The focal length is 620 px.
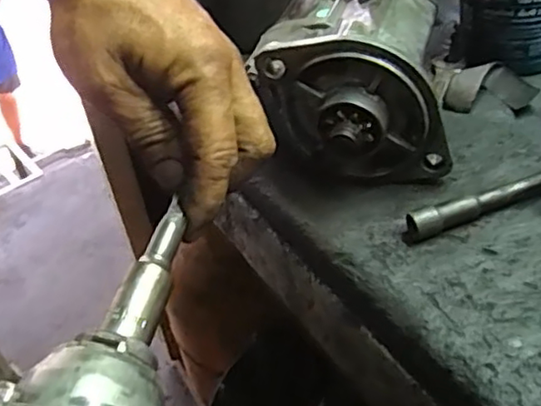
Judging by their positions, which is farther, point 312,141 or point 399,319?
point 312,141

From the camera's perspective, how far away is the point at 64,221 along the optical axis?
174.0 cm

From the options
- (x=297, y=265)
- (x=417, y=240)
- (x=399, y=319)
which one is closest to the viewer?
(x=399, y=319)

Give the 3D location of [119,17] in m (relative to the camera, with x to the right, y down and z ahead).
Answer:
(-0.067, -0.083, 0.278)

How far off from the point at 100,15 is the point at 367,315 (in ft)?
0.71

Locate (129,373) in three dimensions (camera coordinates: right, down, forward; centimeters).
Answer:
(-4.8, 5.8, 22.9)

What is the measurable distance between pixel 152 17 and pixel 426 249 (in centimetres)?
20.0

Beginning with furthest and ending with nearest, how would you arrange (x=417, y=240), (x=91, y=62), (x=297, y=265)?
(x=297, y=265), (x=417, y=240), (x=91, y=62)

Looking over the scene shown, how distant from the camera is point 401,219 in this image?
1.273 feet

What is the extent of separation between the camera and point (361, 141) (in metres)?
0.38

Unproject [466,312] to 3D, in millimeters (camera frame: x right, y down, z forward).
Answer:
(102, 56, 322)

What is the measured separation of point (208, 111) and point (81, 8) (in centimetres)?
7.2

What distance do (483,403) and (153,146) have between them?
196mm

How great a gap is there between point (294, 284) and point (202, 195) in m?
0.16

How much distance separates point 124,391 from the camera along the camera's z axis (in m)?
0.22

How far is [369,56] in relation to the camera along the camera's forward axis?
1.170 ft

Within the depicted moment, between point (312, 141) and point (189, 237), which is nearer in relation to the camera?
point (189, 237)

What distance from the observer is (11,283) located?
5.198 feet

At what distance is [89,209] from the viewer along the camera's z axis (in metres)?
1.78

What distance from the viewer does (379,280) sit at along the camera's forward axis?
351 mm

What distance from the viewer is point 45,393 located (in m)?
0.22

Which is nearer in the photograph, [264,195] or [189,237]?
[189,237]

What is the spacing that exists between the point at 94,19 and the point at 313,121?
0.575ft
